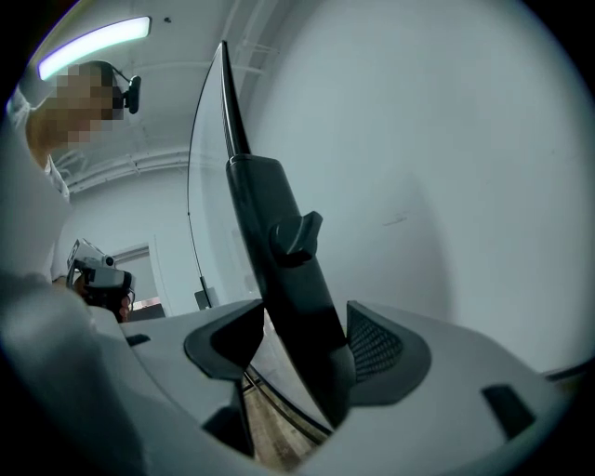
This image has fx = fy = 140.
So how far away from us is the point at (381, 175) in this picture? Answer: 490 mm.
So how far away from us is the point at (265, 125) in this picture? Answer: 1234 mm.
So how far away from us is the point at (406, 180) in this picture? Answer: 425 mm.
So how far away from us is the point at (350, 130) in this picture? Answer: 548 mm.
So how far away from us is the point at (369, 191) in this picture? Answer: 538 mm.
So how far away from us is the point at (199, 301) in this picture? Answer: 1310 mm.
Say the depth of the point at (265, 115). Answer: 1211 mm.
